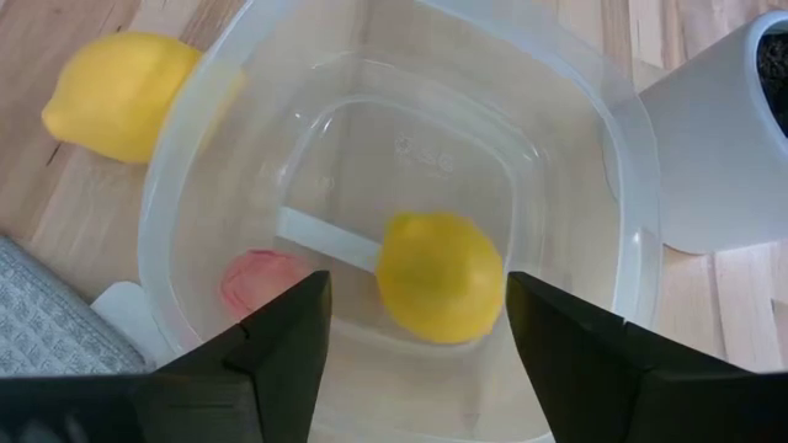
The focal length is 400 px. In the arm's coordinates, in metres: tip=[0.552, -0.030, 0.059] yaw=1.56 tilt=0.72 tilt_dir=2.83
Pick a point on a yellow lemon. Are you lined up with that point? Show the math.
Yellow lemon: pixel (440, 273)
Where the gripper would land if lowered straight down: (400, 302)
Error right in the image ≈ 0.011 m
Error up in the image ≈ 0.009 m
Image right, in the arm's axes = (cos(yaw), sin(yaw)) = (cos(1.56), sin(1.56)) = (0.011, 1.000)
Image up, in the arm's axes = (-sin(yaw), cos(yaw)) = (-1.000, 0.011)
Move = error right × image right + error up × image up = 0.011 × (0.011, 1.000) + 0.009 × (-1.000, 0.011) = (-0.009, 0.011) m
New position = tip + move = (0.552, -0.030) + (-0.009, 0.011) = (0.543, -0.019) m
Distance to move = √((-0.009)² + 0.011²) = 0.014 m
Lined up (within 0.02 m)? 0.014 < 0.02, so yes
